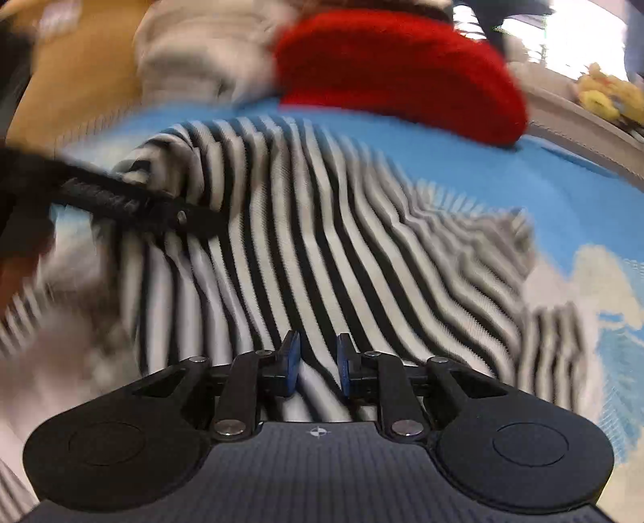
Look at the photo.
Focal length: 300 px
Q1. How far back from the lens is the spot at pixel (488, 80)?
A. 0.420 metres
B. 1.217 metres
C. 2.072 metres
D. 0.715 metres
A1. A. 0.420 metres

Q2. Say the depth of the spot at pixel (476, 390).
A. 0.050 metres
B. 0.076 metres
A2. B. 0.076 metres

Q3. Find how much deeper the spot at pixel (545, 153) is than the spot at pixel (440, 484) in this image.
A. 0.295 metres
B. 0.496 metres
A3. B. 0.496 metres

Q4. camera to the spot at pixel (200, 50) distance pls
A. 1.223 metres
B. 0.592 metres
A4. B. 0.592 metres

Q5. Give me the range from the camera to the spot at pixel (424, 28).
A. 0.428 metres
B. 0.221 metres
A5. A. 0.428 metres

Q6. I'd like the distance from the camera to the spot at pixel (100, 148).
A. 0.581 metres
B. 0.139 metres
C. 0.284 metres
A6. A. 0.581 metres

